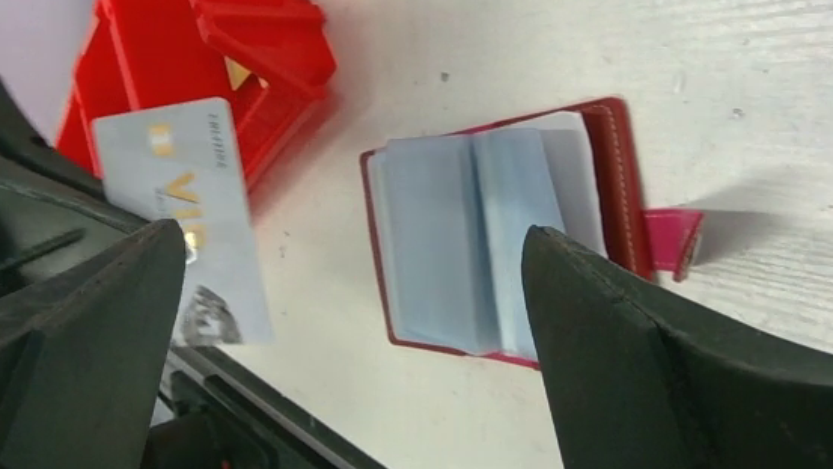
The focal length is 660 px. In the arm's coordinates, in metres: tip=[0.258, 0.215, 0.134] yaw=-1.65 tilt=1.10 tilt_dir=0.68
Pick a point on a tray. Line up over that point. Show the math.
Tray: at (213, 35)
Where the gripper would land: (656, 170)
Error right in the picture ~ -0.192 m
Error up in the picture ~ 0.046 m
Picture right, in the arm's axes = (cos(yaw), sin(yaw)) = (cos(-1.65), sin(-1.65)) = (-0.079, -0.997)
Picture up, in the arm's axes = (-sin(yaw), cos(yaw)) = (0.997, -0.079)
Move = error right * picture right + error up * picture up = -0.192 * (-0.079, -0.997) + 0.046 * (0.997, -0.079) = (0.061, 0.188) m
New position = tip + move = (0.258, 0.215) + (0.061, 0.188) = (0.319, 0.403) m
Distance to move = sqrt(0.061**2 + 0.188**2) = 0.198 m
Lined up already (within 0.02 m)? 0.198 >= 0.02, so no
